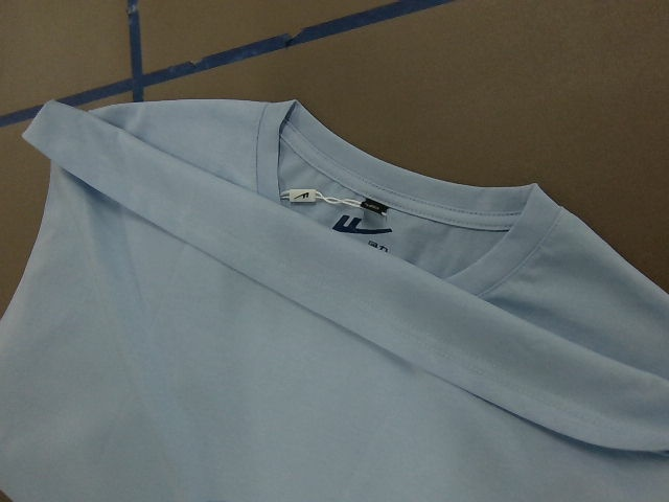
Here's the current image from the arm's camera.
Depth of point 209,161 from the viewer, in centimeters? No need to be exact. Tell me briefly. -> About 34cm from the camera.
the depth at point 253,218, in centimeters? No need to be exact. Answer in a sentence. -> The camera is 32cm from point 253,218.
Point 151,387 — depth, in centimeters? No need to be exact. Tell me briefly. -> Approximately 33cm.
